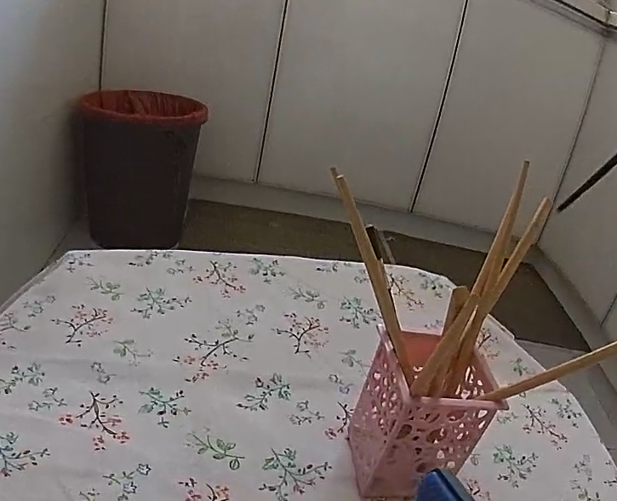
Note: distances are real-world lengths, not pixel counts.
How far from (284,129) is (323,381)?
0.882 m

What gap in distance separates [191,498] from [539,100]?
1.255 metres

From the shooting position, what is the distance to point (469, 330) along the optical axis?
14.03 inches

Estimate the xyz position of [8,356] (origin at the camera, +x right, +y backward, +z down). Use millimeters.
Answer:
(-246, -374, 83)

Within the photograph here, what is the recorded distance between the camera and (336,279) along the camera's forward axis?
57.0cm

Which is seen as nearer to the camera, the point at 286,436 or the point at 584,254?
the point at 286,436

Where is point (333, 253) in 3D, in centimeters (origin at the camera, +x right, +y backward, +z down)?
(5.7, -122.0, 0.7)

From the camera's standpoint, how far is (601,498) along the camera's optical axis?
38.4 centimetres

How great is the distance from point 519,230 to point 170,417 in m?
1.265

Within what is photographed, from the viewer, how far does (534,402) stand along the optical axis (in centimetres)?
48.5

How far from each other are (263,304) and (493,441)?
0.834 feet

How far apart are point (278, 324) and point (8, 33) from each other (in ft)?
1.825

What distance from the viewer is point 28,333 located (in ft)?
1.330

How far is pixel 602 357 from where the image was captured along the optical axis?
0.267 metres

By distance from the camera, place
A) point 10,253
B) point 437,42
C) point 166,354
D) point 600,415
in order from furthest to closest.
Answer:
point 437,42, point 600,415, point 10,253, point 166,354

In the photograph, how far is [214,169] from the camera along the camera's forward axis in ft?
4.150

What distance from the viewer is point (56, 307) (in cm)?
44.3

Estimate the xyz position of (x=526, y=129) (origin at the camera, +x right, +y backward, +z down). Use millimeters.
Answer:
(567, -1250, -321)

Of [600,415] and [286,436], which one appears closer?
[286,436]

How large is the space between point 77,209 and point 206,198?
33.4 centimetres

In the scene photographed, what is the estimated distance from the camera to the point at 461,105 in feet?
3.998

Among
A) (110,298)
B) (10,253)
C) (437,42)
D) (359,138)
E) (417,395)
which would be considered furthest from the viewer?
(359,138)

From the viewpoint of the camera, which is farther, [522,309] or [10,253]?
[522,309]
